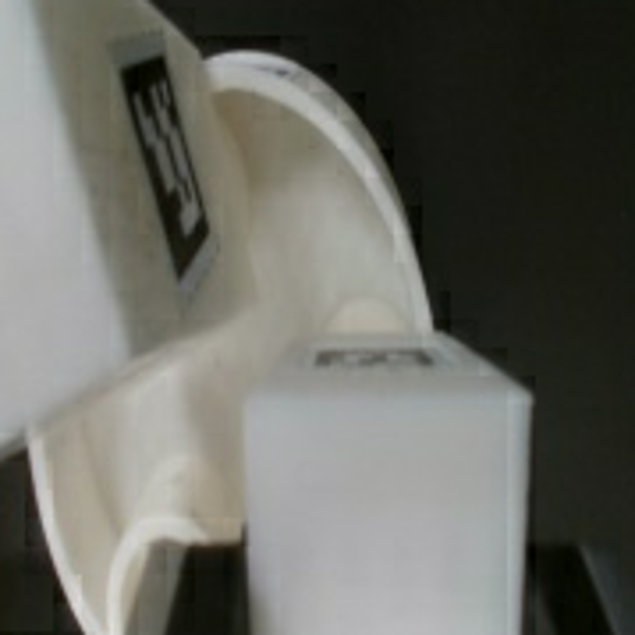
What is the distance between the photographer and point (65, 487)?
0.15 metres

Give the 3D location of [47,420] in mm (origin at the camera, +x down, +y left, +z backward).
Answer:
(7, 34, -72)

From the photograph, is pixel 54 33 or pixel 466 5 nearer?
pixel 54 33

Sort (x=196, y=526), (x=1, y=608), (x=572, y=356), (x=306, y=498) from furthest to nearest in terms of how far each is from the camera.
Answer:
1. (x=1, y=608)
2. (x=572, y=356)
3. (x=196, y=526)
4. (x=306, y=498)

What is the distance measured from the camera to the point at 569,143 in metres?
0.15

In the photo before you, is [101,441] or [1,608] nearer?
[101,441]

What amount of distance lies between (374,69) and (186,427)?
78mm

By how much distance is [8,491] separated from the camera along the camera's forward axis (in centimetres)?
18.0

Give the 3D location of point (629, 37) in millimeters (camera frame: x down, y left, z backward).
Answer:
(-42, -83, -145)

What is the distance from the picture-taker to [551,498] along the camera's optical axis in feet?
0.55

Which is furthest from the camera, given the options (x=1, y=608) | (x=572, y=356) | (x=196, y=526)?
(x=1, y=608)

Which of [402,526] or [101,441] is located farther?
[101,441]

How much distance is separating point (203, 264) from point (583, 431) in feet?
0.40

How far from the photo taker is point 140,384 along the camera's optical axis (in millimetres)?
161

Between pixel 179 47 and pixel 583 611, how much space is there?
0.297 feet

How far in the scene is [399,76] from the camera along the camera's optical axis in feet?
0.49

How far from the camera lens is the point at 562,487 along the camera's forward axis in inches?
6.62

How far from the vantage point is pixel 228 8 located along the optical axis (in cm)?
15.1

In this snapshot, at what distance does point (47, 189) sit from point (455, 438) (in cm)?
4.8

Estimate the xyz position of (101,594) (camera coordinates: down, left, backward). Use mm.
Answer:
(41, 57, -154)

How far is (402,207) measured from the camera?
15.7cm

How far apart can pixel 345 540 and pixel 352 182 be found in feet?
0.29
